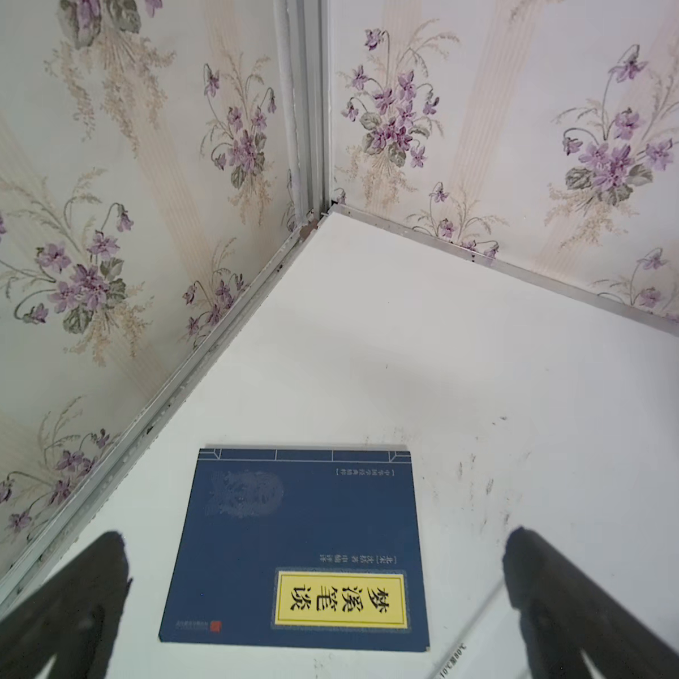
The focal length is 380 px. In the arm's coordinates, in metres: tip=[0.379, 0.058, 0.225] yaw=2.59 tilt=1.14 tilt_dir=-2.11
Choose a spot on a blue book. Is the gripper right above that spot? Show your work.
Blue book: at (299, 555)
Where the gripper would land: (332, 617)
Offset right in the image ≈ -0.024 m
Offset up in the image ≈ 0.036 m
Image right, in the arm's axes = (cos(yaw), sin(yaw)) = (cos(2.59), sin(2.59)) = (-0.852, 0.524)
Image up, in the arm's axes = (-sin(yaw), cos(yaw)) = (-0.524, -0.852)
Move = offset right × image right + offset up × image up = -0.024 × (-0.852, 0.524) + 0.036 × (-0.524, -0.852) = (0.002, -0.043) m
Target = tip + move = (0.379, 0.058) + (0.002, -0.043) = (0.381, 0.015) m
Length of the move = √(0.002² + (-0.043)²) = 0.043 m
Lined up (within 0.02 m)? 0.043 ≥ 0.02, so no
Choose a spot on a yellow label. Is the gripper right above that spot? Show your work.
Yellow label: at (318, 600)
Where the gripper would land: (332, 617)
Offset right in the image ≈ -0.010 m
Offset up in the image ≈ 0.010 m
Image right, in the arm's axes = (cos(yaw), sin(yaw)) = (cos(2.59), sin(2.59)) = (-0.852, 0.524)
Image up, in the arm's axes = (-sin(yaw), cos(yaw)) = (-0.524, -0.852)
Move = offset right × image right + offset up × image up = -0.010 × (-0.852, 0.524) + 0.010 × (-0.524, -0.852) = (0.003, -0.014) m
Target = tip + move = (0.379, 0.058) + (0.003, -0.014) = (0.382, 0.044) m
Length of the move = √(0.003² + (-0.014)²) = 0.014 m
Lined up (within 0.02 m)? 0.014 < 0.02, so yes
